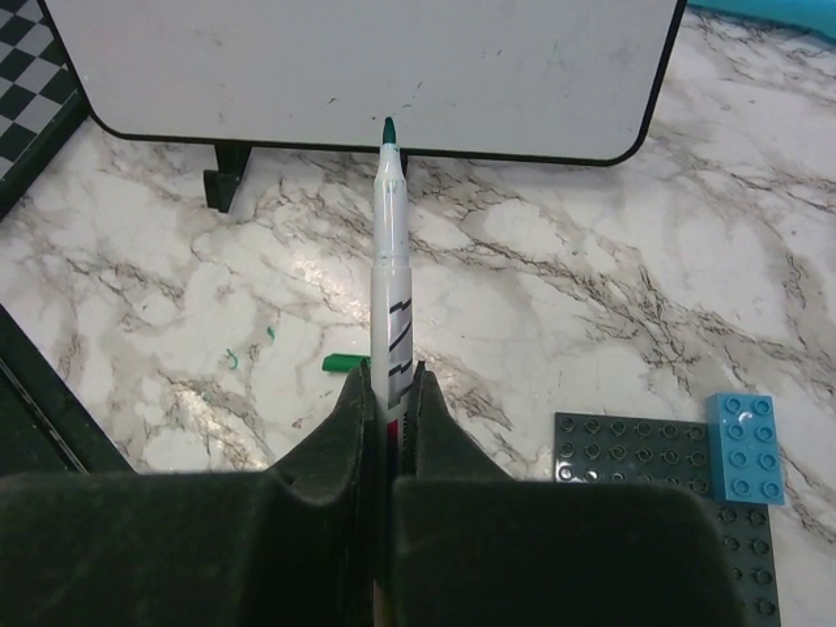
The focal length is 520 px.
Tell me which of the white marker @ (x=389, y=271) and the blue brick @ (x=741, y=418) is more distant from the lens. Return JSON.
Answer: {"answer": "blue brick"}
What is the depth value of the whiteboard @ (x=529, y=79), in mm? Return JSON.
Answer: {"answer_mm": 332}
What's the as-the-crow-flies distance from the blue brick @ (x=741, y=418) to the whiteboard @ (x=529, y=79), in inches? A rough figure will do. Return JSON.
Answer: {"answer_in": 10}
